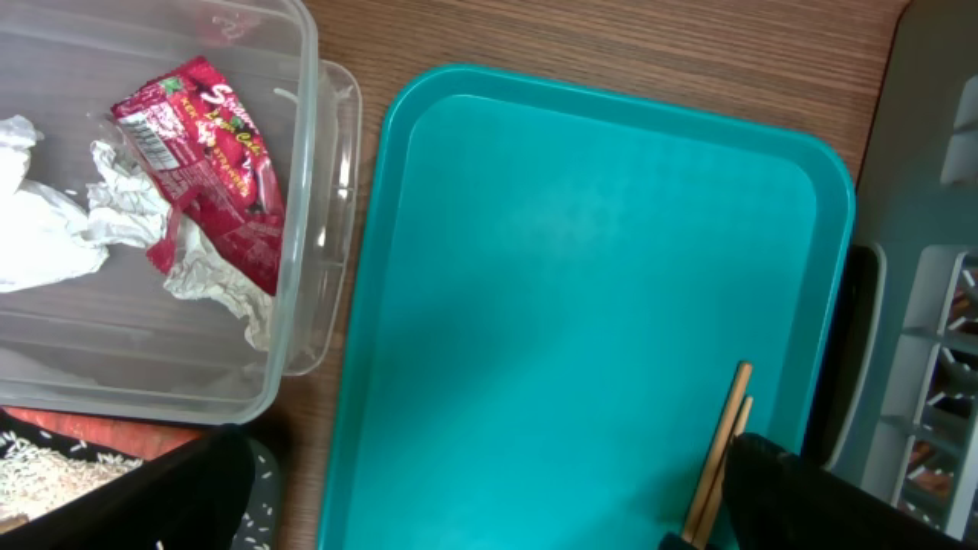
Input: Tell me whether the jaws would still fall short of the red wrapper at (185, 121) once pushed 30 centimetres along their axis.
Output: no
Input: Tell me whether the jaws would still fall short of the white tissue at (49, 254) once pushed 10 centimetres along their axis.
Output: yes
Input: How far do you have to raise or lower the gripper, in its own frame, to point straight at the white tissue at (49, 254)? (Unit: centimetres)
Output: You'd move 3.9 centimetres down.
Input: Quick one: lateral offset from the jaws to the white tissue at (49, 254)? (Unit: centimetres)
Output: From here, 24.9 centimetres to the left.
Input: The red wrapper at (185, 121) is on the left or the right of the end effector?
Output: Left!
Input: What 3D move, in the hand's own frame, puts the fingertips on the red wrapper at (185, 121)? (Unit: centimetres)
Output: Move 16.7 centimetres to the left, 3.0 centimetres up and 20.9 centimetres forward.
